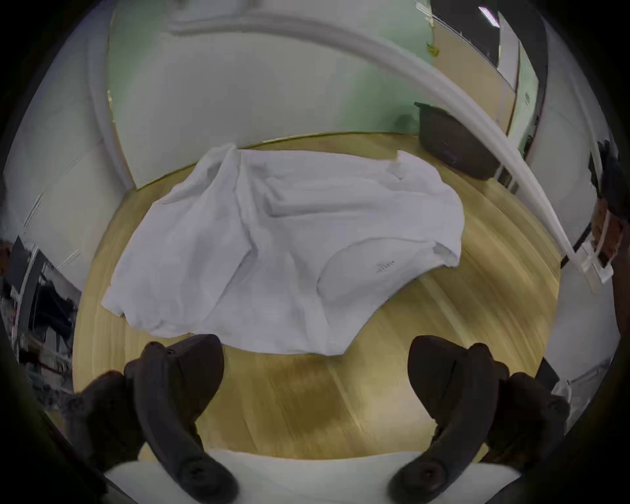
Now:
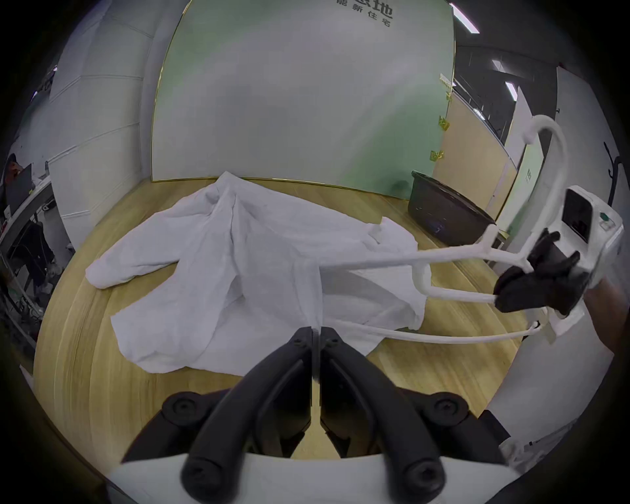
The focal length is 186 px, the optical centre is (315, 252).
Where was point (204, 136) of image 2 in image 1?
[176, 122]
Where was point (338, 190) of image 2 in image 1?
[339, 136]
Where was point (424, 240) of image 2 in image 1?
[445, 170]
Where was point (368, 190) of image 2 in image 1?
[370, 130]
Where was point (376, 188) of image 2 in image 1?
[378, 127]
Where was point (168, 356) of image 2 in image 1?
moved
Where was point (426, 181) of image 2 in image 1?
[433, 111]
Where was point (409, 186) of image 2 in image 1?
[414, 119]
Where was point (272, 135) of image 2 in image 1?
[250, 96]
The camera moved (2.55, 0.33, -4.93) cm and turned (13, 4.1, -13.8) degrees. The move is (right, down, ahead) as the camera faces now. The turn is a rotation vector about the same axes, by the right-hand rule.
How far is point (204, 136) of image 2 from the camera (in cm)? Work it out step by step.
In image 1: (176, 122)
Lens distortion: too large to triangulate
Estimated depth ≈ 41.1 cm
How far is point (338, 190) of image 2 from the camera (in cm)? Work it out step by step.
In image 1: (339, 136)
Lens distortion: too large to triangulate
Estimated depth ≈ 63.5 cm
